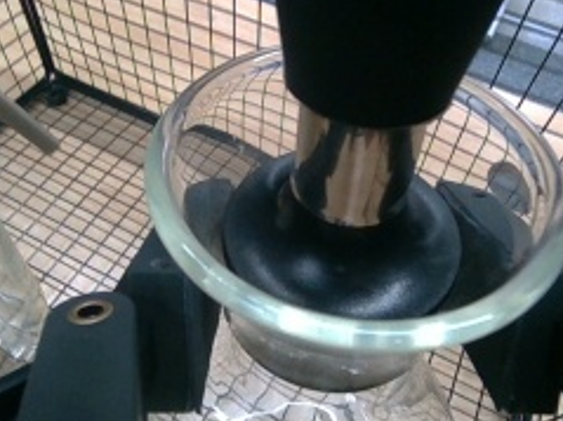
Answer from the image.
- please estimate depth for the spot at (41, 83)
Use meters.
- 0.32 meters.
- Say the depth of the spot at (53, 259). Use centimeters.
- Estimated at 26 centimeters.
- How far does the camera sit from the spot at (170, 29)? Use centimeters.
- 37 centimeters or so.
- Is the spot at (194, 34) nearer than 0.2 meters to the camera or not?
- No
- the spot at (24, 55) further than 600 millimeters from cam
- No
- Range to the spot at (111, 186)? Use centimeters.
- It's 29 centimeters away.
